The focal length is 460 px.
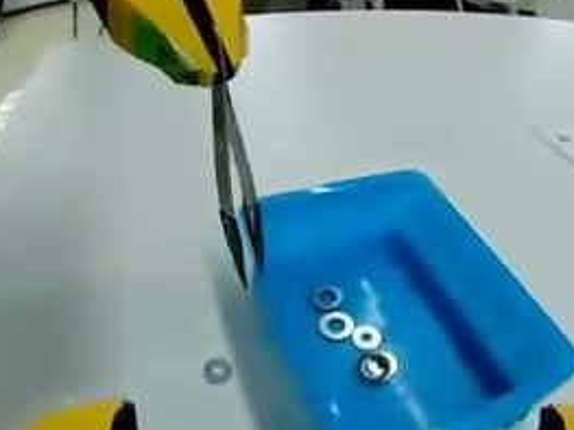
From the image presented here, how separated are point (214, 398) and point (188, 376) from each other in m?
0.02

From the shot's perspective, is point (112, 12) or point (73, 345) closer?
point (112, 12)

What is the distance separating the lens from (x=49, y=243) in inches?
12.30

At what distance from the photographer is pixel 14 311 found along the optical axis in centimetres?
26.3

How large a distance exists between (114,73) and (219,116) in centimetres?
47.2

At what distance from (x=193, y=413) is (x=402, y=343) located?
121 mm

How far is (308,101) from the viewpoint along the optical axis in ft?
1.58

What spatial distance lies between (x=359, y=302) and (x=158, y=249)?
5.53 inches

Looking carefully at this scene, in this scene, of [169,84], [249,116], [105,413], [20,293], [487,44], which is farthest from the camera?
[487,44]

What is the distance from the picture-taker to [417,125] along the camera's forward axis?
44.8 cm

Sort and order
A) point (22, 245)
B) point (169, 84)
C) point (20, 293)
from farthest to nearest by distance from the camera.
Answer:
point (169, 84)
point (22, 245)
point (20, 293)

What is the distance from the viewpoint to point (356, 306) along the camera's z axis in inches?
10.62

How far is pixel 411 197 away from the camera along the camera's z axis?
293 mm

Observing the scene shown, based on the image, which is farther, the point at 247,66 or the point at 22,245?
the point at 247,66

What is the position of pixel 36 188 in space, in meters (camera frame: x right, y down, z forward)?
(-0.223, -0.021, 0.364)

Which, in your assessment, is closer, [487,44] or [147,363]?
[147,363]

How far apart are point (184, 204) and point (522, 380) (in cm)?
26.3

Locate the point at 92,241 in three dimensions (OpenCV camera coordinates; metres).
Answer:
(-0.143, 0.019, 0.316)

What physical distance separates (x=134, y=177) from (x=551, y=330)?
0.33m

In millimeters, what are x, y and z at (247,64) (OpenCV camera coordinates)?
(-53, -192, 568)

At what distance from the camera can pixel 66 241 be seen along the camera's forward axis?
31.5 cm

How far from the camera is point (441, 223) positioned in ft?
0.89

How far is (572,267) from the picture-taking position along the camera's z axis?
29.0 centimetres
